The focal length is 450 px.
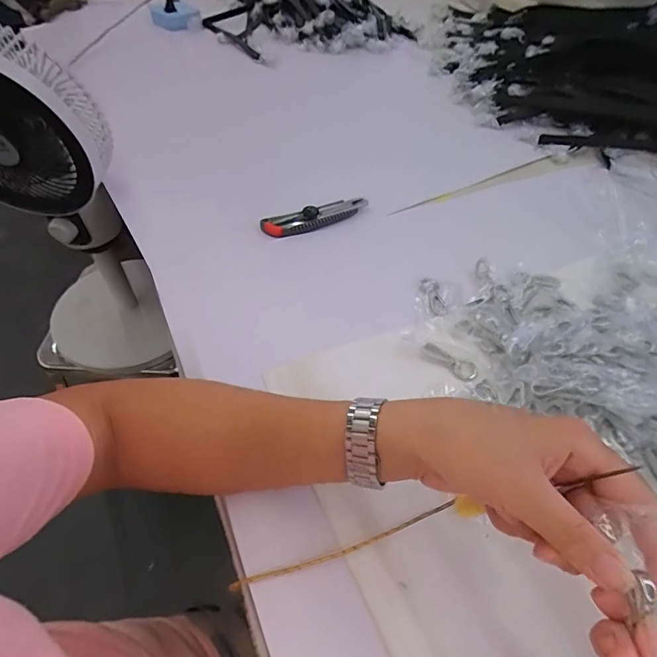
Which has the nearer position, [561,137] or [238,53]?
[561,137]

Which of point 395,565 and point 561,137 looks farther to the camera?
point 561,137

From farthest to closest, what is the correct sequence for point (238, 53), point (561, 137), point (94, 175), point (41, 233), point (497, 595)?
point (41, 233)
point (238, 53)
point (561, 137)
point (94, 175)
point (497, 595)

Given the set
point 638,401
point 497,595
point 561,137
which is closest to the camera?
point 497,595

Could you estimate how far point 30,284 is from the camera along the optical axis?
1.53 m

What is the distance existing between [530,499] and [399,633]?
0.14m

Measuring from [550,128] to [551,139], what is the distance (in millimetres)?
38

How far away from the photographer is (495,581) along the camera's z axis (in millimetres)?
314

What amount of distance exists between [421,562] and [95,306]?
814mm

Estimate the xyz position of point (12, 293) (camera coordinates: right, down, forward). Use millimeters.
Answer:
(-1086, -120, 1554)

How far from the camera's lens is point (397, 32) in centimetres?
105.1

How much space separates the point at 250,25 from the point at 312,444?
1.13 meters

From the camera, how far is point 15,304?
157.3cm

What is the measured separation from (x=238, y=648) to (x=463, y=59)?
1.09 metres

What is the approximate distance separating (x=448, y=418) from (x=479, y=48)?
99.9 centimetres

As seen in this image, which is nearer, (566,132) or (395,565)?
(395,565)

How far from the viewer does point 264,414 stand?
32.0 cm

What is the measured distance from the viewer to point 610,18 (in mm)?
1061

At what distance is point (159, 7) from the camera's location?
1013 mm

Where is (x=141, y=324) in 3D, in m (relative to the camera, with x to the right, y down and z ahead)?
(-0.369, -0.008, 0.891)

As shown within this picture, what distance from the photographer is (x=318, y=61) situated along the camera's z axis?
97.6 centimetres

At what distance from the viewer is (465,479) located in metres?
0.27

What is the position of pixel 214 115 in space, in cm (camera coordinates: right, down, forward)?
(-24.2, -45.4, 96.2)
